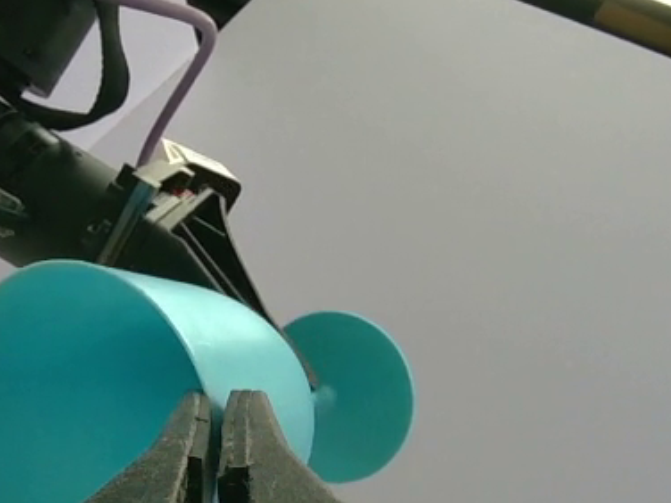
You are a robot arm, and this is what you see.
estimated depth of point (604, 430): 0.664 m.
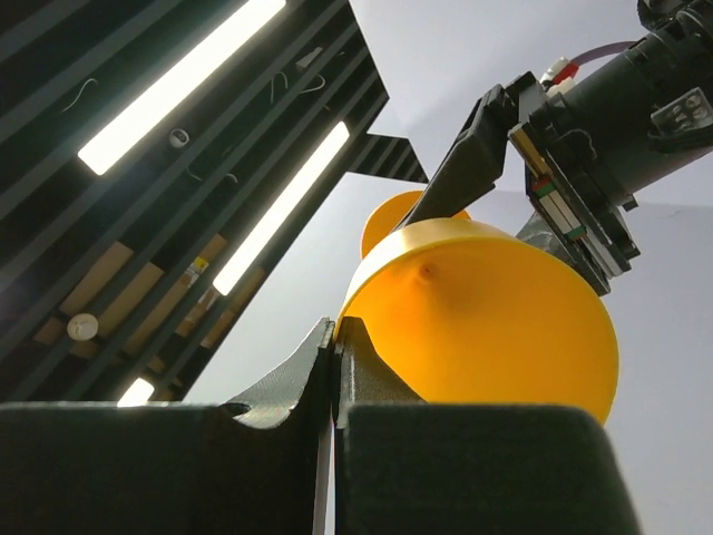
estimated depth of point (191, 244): 2.062 m.
